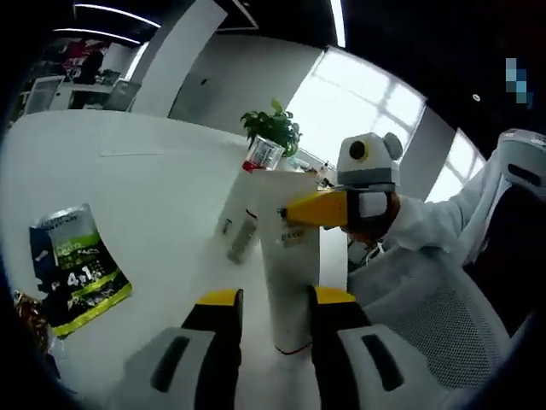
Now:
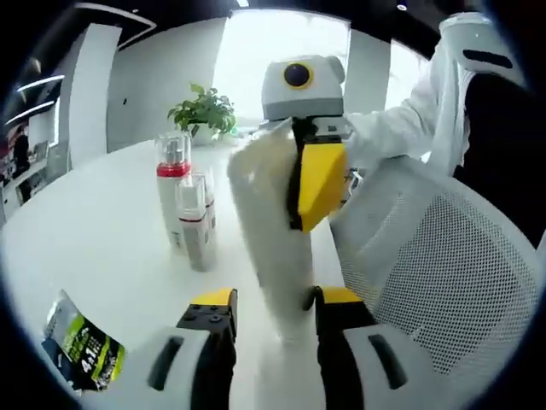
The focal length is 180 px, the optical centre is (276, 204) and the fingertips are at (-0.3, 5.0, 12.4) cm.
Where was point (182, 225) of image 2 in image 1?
[245, 217]
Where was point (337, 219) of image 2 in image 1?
[352, 275]
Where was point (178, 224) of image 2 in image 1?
[241, 214]
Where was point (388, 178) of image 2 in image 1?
[408, 256]
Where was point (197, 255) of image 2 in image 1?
[240, 248]
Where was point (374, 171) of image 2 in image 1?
[398, 247]
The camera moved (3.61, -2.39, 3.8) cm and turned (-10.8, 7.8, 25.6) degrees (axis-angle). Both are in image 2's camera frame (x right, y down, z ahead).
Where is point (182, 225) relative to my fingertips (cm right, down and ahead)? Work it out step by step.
Same point in image 1: (245, 217)
Lens distortion: too large to triangulate
Depth ≈ 17.2 cm
Right of the camera ≈ -10.0 cm
Down from the camera ≈ 2.2 cm
Offset = (right, down, depth) − fingertips = (-10.0, 2.2, 17.2) − (-0.3, 5.0, 12.4) = (-9.7, -2.8, 4.8) cm
Is that point where the fingertips would close? no
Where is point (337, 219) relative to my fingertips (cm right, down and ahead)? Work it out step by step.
Same point in image 1: (352, 275)
Lens distortion: too large to triangulate
Depth ≈ 33.7 cm
Right of the camera ≈ 11.8 cm
Down from the camera ≈ 2.9 cm
Offset = (right, down, depth) − fingertips = (11.8, 2.9, 33.7) − (-0.3, 5.0, 12.4) = (12.1, -2.1, 21.3) cm
Is that point where the fingertips would close? no
